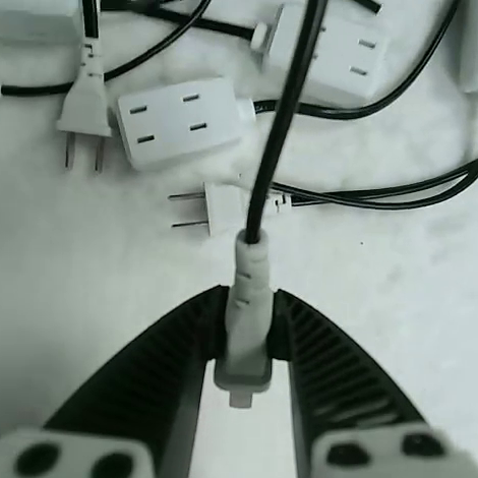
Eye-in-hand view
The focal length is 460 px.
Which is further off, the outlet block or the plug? outlet block
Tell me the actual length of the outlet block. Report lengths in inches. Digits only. 2.2
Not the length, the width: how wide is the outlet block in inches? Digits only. 1.2
